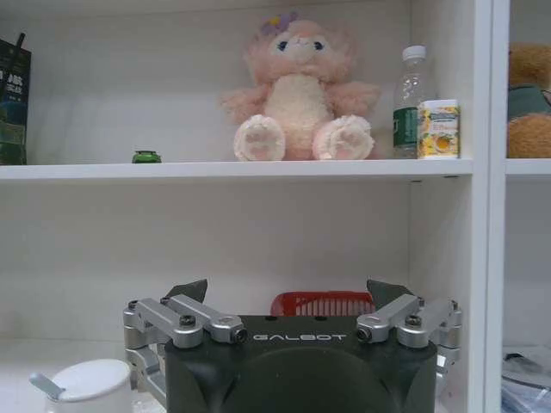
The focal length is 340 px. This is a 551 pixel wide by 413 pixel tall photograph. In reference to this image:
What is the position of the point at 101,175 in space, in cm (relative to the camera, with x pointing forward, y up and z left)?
(44.1, 4.4, 22.4)

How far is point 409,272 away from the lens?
639 mm

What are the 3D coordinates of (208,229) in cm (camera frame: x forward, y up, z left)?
(67.6, -4.0, 12.5)

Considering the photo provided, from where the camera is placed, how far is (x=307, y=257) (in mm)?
662

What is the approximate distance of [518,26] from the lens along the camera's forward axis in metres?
0.60

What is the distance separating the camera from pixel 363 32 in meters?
0.63

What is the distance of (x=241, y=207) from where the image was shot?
2.192 ft

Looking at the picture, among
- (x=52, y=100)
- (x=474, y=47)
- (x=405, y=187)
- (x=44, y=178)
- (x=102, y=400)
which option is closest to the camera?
(x=102, y=400)

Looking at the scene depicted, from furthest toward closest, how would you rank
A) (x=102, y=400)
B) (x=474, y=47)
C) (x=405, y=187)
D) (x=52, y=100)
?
(x=52, y=100), (x=405, y=187), (x=474, y=47), (x=102, y=400)

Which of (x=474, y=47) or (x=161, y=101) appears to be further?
(x=161, y=101)

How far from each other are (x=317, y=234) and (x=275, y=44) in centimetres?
34.7

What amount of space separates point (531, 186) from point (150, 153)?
67.1cm

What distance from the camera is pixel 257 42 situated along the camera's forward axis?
1.881ft

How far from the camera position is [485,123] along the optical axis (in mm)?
398

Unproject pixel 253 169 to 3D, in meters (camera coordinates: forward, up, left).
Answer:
(0.421, 0.050, 0.022)

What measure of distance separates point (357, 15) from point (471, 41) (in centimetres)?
28.9

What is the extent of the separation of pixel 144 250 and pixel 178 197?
13.2 cm

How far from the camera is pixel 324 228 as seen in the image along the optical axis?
0.66 m

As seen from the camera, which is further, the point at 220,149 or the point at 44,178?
the point at 220,149

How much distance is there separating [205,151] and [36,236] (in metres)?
0.41

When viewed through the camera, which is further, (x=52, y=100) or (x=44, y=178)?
(x=52, y=100)

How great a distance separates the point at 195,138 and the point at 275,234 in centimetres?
24.9

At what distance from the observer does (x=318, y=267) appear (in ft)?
2.17
